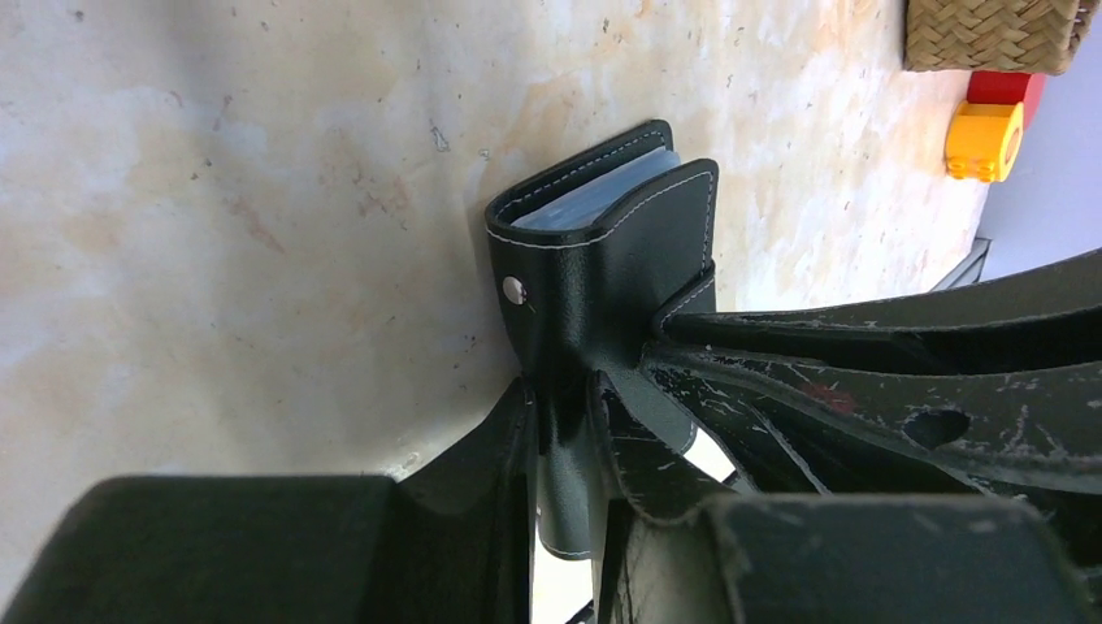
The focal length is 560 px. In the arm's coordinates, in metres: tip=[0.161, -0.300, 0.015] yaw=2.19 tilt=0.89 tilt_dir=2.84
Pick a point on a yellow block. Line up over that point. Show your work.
Yellow block: pixel (989, 124)
Spot straight below the gripper: (535, 372)
Offset right in the image ≈ 0.371 m
Offset up in the image ≈ 0.054 m
Image right, in the arm's axes = (cos(yaw), sin(yaw)) = (cos(2.19), sin(2.19)) = (-0.580, 0.814)
Image up, in the arm's axes = (-sin(yaw), cos(yaw)) = (-0.814, -0.580)
Move = offset right · image right + offset up · image up = 0.371 · (-0.580, 0.814) + 0.054 · (-0.814, -0.580) = (-0.259, 0.271) m
New position = tip + move = (0.161, -0.300) + (-0.259, 0.271) = (-0.098, -0.029) m
Length of the move = √((-0.259)² + 0.271²) = 0.375 m
Lined up already (within 0.02 m)? 0.375 ≥ 0.02, so no
